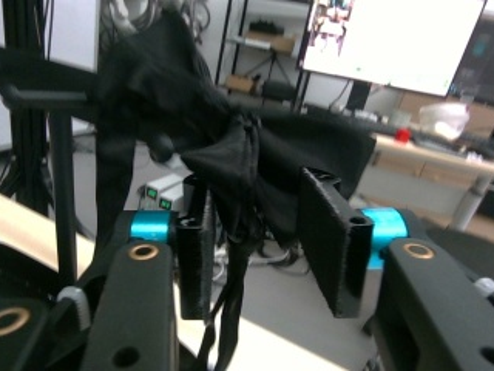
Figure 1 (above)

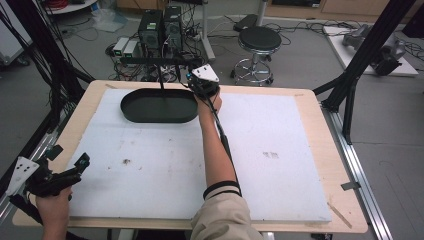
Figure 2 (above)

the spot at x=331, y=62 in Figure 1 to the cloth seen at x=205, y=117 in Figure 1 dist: 142.5 centimetres
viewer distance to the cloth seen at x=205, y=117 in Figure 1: 11.3 centimetres
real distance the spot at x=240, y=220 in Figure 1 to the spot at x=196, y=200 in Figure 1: 2.2 centimetres
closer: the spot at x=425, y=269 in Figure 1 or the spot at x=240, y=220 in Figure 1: the spot at x=425, y=269 in Figure 1
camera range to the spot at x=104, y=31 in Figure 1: 231.6 centimetres
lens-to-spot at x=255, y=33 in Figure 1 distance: 283.7 centimetres
